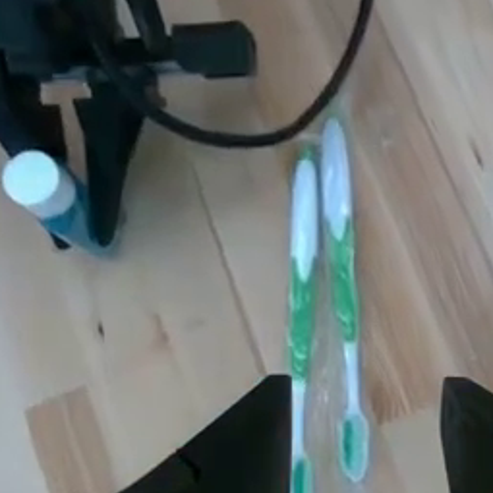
How much is the width of the white cap at (39,184)? Use centimetres.
about 2.8cm
